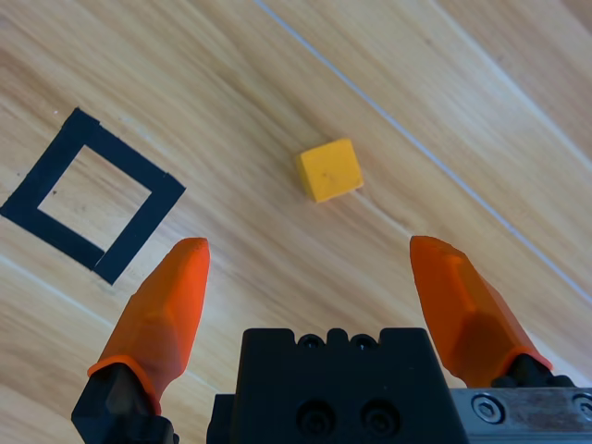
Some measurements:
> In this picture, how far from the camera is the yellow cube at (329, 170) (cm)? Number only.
27.5
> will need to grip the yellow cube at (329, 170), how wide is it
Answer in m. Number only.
0.044
